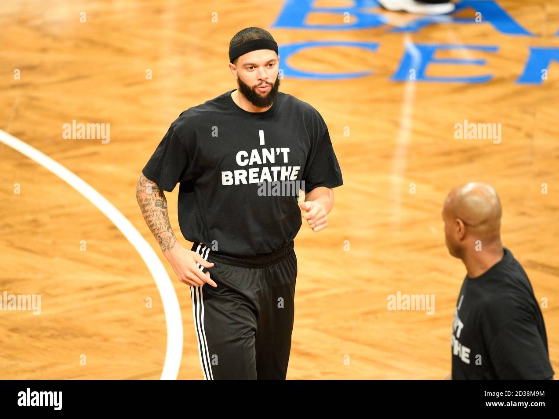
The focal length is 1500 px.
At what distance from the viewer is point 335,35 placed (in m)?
18.1

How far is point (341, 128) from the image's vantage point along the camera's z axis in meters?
14.8

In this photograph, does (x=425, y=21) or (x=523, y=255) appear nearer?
(x=523, y=255)

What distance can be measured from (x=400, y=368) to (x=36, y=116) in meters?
6.72

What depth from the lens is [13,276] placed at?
1157 cm

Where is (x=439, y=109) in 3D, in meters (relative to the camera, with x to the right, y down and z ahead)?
(1.63, -1.02, 15.27)

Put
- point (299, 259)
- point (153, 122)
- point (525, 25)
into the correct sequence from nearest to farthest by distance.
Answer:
point (299, 259), point (153, 122), point (525, 25)

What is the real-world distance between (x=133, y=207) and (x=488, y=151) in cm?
349

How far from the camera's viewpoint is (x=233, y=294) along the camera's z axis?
7.27 m

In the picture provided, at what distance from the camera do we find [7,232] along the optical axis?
12526 mm

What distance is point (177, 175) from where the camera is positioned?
23.7 feet

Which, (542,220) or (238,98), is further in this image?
(542,220)

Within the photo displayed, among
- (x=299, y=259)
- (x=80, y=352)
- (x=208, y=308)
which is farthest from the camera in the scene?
(x=299, y=259)

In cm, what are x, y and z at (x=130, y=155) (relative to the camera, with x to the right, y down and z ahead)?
(-141, -52, 1422)

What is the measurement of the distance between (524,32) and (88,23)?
538cm

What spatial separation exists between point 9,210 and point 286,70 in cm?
449

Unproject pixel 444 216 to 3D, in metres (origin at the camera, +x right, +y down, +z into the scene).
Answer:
(0.63, 0.03, 5.69)

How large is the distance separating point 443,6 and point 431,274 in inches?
333

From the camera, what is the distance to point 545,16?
18.7m

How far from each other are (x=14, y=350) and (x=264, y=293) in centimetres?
335

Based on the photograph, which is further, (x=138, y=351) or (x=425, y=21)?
(x=425, y=21)

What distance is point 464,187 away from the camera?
5628 mm
